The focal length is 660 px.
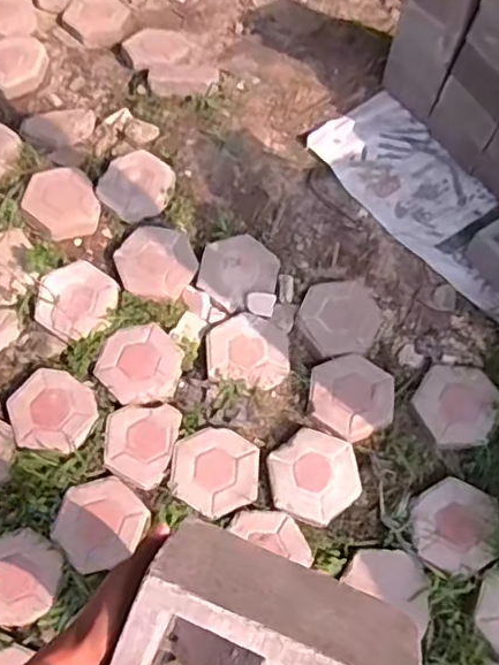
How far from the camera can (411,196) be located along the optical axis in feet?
6.168

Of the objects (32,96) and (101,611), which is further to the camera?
(32,96)

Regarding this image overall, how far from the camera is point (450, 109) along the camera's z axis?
1848mm

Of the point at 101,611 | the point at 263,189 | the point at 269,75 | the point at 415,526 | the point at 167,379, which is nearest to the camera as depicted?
the point at 101,611

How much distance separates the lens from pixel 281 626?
17.00 inches

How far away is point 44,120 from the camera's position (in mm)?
1970

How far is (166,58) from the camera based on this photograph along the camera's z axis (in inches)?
82.63

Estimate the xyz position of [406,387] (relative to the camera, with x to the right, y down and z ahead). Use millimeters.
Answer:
(375, 133, 1589)

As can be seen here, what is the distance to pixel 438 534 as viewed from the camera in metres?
1.414

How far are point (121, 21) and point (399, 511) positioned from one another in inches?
68.50

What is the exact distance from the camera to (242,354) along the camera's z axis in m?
1.622

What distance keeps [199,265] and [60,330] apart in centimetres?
38.8

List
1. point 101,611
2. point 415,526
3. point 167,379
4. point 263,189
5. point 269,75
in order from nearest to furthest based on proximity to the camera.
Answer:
point 101,611, point 415,526, point 167,379, point 263,189, point 269,75

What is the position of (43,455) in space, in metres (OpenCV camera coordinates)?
(-0.476, 0.283, 1.492)

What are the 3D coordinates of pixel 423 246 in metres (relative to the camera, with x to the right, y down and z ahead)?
(0.460, -0.223, 1.794)

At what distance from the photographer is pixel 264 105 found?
1.981 meters

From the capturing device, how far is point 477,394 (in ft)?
5.077

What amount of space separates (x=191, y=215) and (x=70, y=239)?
32.2 centimetres

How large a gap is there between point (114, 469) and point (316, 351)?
0.564 metres

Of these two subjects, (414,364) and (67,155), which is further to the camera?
(67,155)

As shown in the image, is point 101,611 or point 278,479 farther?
point 278,479

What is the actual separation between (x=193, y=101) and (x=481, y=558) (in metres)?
1.446

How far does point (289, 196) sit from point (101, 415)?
800 millimetres
